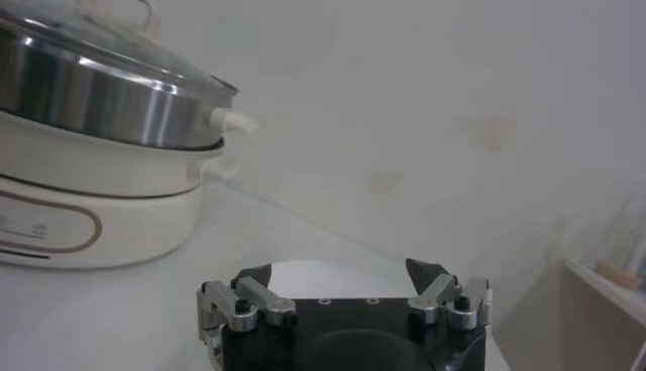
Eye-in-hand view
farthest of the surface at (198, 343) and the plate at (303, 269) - the plate at (303, 269)
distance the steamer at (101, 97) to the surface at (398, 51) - 51.0 cm
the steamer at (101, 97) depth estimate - 29.0 cm
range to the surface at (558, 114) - 61.5 cm
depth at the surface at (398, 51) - 62.8 cm
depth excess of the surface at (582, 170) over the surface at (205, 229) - 11.2 cm
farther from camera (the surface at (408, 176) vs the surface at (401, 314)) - the surface at (408, 176)
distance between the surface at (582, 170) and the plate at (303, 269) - 56.9 cm
